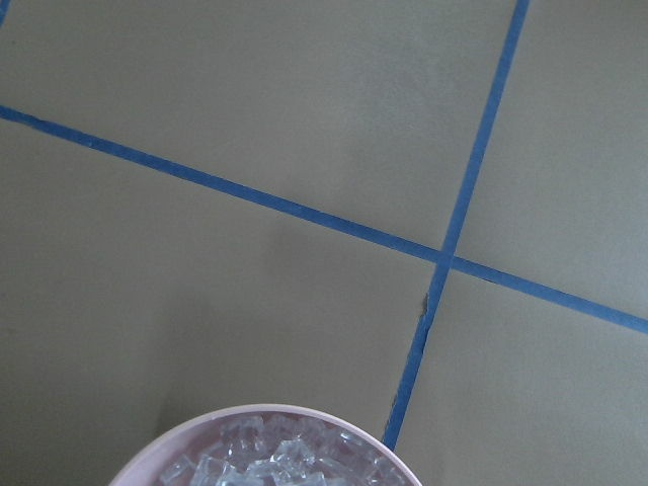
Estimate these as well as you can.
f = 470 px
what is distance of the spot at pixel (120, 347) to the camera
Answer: 34.8 centimeters.
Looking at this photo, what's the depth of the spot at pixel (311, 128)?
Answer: 37.1 centimeters.
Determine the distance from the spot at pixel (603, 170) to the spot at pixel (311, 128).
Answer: 23.2 centimeters.
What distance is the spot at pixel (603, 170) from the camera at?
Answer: 36.7 centimeters.
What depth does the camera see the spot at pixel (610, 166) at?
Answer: 36.8 centimeters.
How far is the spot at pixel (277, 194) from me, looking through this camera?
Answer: 36.4 centimeters.
